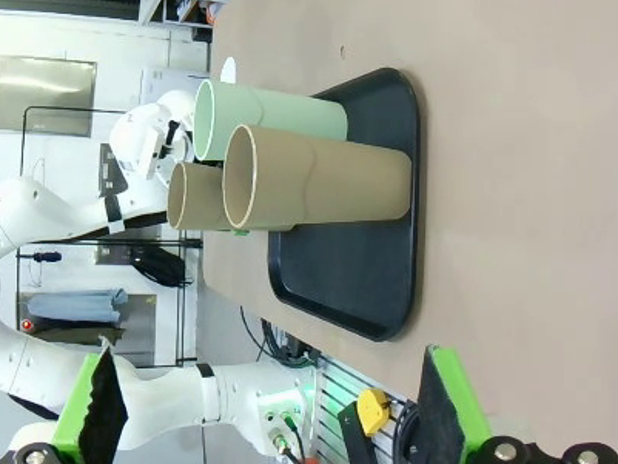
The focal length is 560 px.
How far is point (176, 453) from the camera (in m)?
4.43
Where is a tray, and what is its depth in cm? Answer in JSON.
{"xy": [345, 273], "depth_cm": 60.6}
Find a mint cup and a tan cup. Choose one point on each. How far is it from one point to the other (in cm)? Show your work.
Mint cup: at (227, 107), depth: about 54.6 cm
Tan cup: at (284, 181), depth: about 43.2 cm
Offset across the image: about 9.4 cm
Depth offset = 54.6 - 43.2 = 11.4 cm
Straight-line distance = sqrt(offset across the image^2 + depth offset^2) = sqrt(9.4^2 + 11.4^2) = 14.8 cm
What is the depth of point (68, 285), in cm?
406.1
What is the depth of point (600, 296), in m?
0.30
